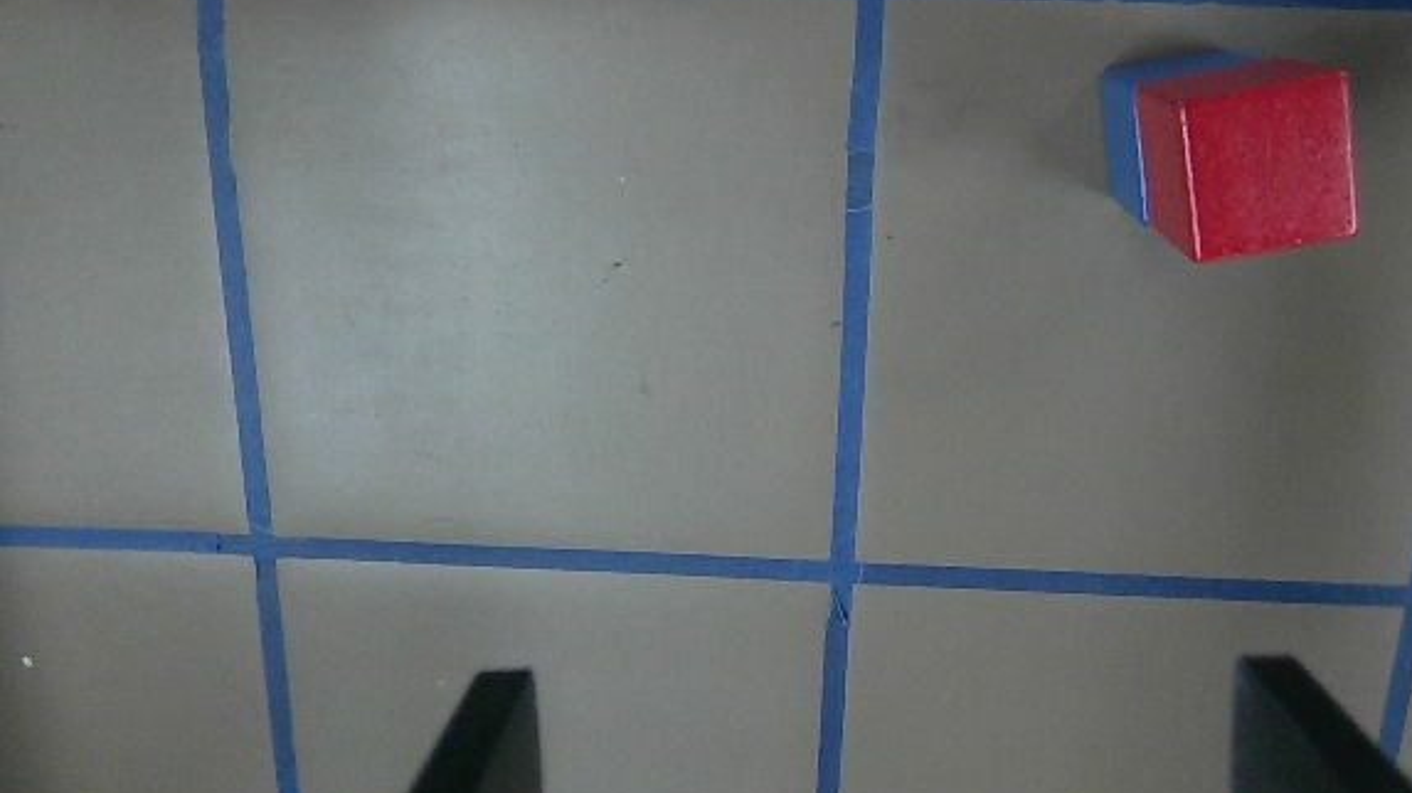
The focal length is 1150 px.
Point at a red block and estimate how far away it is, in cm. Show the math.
Location: (1245, 141)
Edge pixels: (1147, 173), (1352, 144)
Apparent span = √((1352 − 1147)² + (173 − 144)²) = 207 px
Actual span ≈ 6.0 cm
Depth = focal length × actual span / apparent span = 1150 × 6.0 / 207 = 33.3 cm
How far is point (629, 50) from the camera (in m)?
0.426
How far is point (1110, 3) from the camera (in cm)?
41.5
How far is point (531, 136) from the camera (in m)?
0.436
